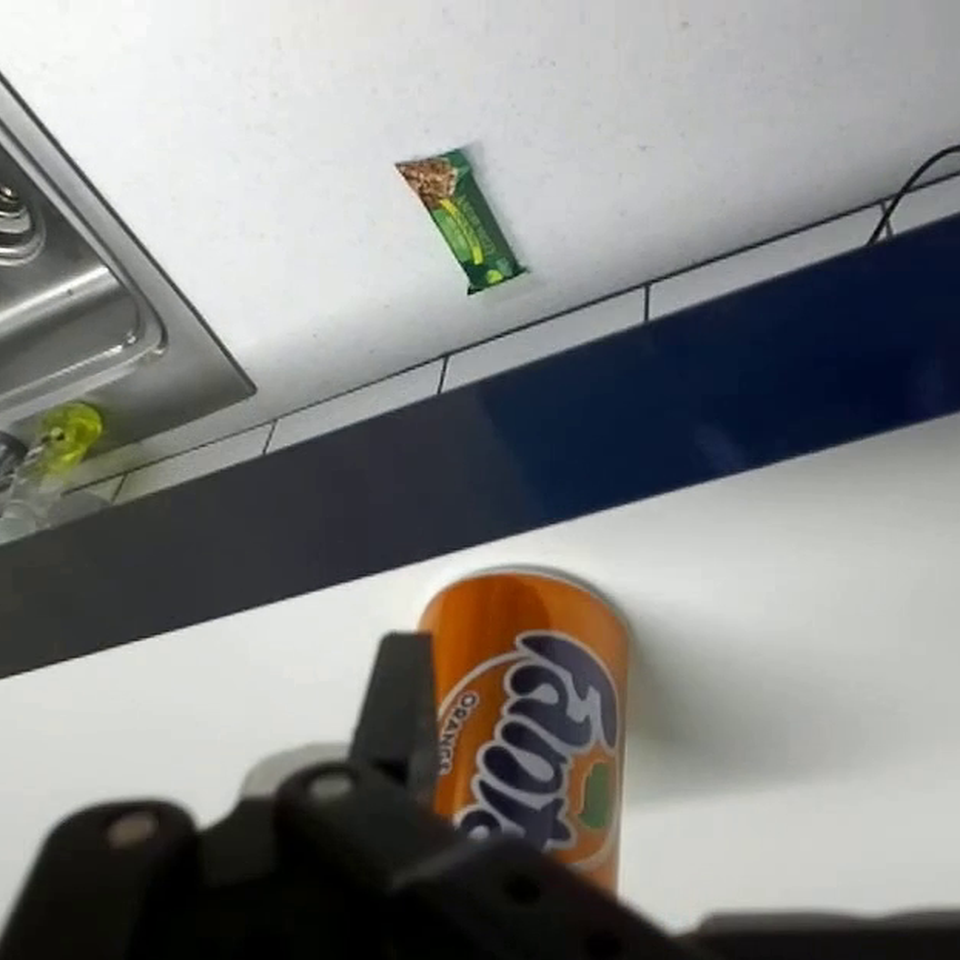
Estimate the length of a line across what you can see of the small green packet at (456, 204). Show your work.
True size ≈ 11.8 cm
Endpoints: (430, 158), (500, 281)
Size in pixels = √((500 - 430)² + (281 - 158)²) = 142 px
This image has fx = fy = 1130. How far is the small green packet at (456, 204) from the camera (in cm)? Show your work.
Distance from the camera = focal length × true size / size in pixels = 1130 × 11.8 / 142 = 93.9 cm
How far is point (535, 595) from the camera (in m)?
0.28
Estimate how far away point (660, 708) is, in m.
0.33
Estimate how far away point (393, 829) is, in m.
0.11
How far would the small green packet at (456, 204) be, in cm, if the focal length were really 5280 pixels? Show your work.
Distance from the camera = focal length × true size / size in pixels = 5280 × 11.8 / 142 = 438.8 cm
